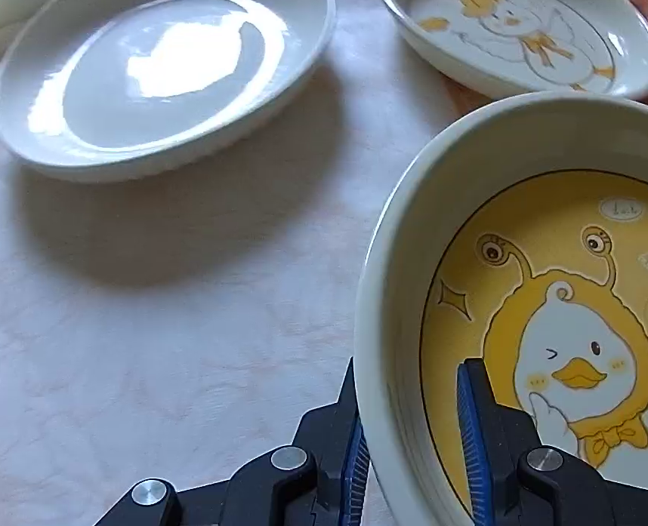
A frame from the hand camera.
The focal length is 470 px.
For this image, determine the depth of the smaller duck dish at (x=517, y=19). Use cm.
around 24.3 centimetres
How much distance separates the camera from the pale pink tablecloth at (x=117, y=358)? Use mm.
around 156 millimetres
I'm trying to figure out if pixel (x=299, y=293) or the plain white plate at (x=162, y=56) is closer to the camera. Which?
pixel (x=299, y=293)
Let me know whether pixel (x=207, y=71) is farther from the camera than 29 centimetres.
nope
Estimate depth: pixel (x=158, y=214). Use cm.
around 18.1 centimetres
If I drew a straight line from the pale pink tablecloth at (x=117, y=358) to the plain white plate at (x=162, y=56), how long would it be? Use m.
around 0.156 metres
